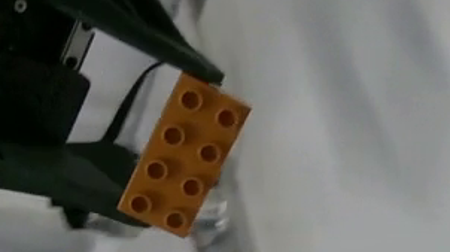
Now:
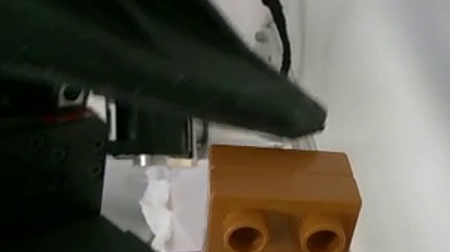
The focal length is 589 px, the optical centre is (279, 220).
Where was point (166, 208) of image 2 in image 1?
out of view
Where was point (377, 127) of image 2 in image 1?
[296, 209]
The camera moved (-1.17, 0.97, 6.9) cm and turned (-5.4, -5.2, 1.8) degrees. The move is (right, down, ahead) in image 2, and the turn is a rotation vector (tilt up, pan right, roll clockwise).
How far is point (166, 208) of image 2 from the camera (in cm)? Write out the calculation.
In image 1: out of view, so can't triangulate
Depth ≈ 100.2 cm
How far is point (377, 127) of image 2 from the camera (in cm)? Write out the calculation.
In image 1: (296, 209)
Lens distortion: small
Corrected for the turn = (296, 209) rotated by (5.4, 5.2, -1.8) degrees = (349, 152)
Parallax in x = 349 - 377 = -28 px
Pixels from centre = 349 - 279 = 70 px
Depth = (focal length × move right - pixels from centre × move ahead) / parallax = (589 × (-1.17) - 70 × 6.9) / (-28) = (-689.13 - 483) / (-28) = -1172.13 / (-28) = 41.9 cm
